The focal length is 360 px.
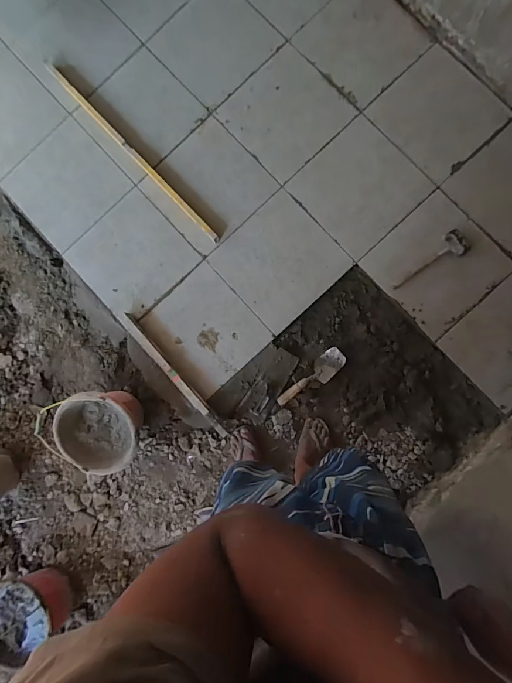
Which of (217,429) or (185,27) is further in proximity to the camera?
(185,27)

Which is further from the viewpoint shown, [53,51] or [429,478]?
[53,51]

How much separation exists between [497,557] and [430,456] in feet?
1.493

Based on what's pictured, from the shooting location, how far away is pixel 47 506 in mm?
1447

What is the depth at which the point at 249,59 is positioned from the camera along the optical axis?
4.635 ft

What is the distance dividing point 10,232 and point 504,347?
1.960 metres

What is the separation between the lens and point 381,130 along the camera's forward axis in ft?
4.428

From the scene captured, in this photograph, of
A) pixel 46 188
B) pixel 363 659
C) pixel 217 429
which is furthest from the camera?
pixel 46 188

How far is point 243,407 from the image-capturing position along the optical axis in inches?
52.91

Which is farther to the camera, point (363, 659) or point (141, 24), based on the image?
point (141, 24)

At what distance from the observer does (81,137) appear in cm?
143.3

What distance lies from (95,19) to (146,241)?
37.52 inches

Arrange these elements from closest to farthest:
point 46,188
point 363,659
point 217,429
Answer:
point 363,659, point 217,429, point 46,188

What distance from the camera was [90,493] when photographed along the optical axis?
56.29 inches

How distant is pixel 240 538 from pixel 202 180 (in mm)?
1388

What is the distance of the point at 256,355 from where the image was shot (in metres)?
1.345

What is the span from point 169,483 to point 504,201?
1.645 metres

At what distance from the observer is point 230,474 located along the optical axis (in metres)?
0.878

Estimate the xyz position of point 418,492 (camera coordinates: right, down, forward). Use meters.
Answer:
(0.588, 0.548, 1.301)

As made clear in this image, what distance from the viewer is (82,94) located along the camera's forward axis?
56.87 inches

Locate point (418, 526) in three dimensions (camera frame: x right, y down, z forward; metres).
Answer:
(0.511, 0.581, 1.131)

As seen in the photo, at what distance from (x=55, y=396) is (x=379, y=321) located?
1310 millimetres

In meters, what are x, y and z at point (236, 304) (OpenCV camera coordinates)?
(-0.072, -0.138, 1.351)
